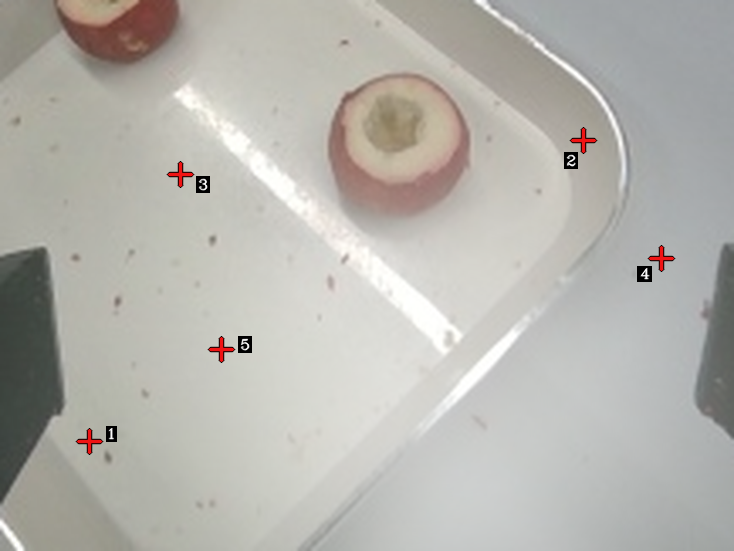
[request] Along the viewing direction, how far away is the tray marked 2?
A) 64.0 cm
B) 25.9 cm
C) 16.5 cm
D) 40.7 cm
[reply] C
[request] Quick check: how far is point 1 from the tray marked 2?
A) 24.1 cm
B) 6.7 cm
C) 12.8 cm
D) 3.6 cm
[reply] C
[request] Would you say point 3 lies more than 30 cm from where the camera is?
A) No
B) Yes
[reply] A
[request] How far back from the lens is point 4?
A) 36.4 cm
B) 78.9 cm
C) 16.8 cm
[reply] C
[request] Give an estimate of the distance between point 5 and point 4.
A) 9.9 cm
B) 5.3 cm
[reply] A
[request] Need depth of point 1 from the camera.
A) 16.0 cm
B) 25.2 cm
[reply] A
